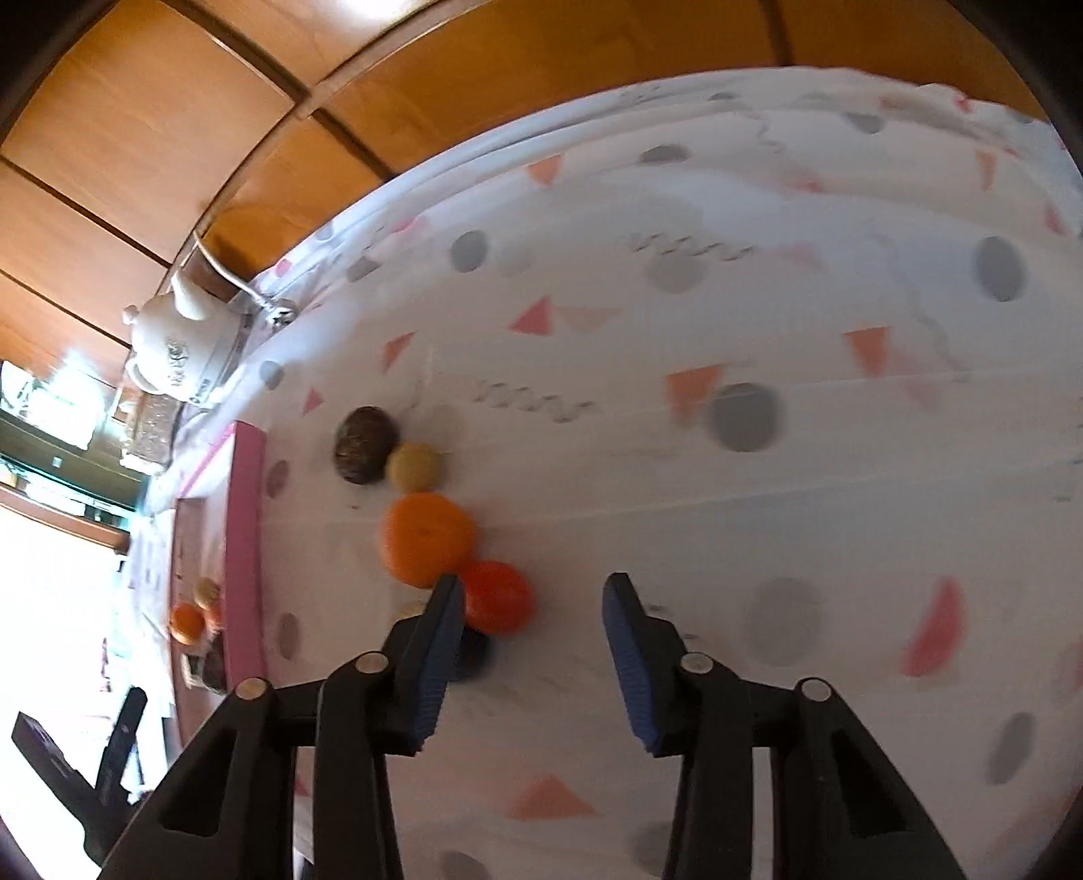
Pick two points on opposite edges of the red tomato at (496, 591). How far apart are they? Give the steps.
Real size: about 2.8 cm
Edge pixels: (492, 560), (503, 634)
Apparent size = sqrt((503 - 492)^2 + (634 - 560)^2) = 75 px
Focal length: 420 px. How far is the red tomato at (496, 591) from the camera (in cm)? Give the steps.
Distance = focal length * real size / apparent size = 420 * 2.8 / 75 = 15.7 cm
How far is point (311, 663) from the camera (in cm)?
20.3
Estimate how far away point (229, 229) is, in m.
0.35
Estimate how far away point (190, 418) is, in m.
0.51
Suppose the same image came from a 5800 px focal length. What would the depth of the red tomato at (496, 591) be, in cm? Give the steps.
Distance = focal length * real size / apparent size = 5800 * 2.8 / 75 = 216.5 cm
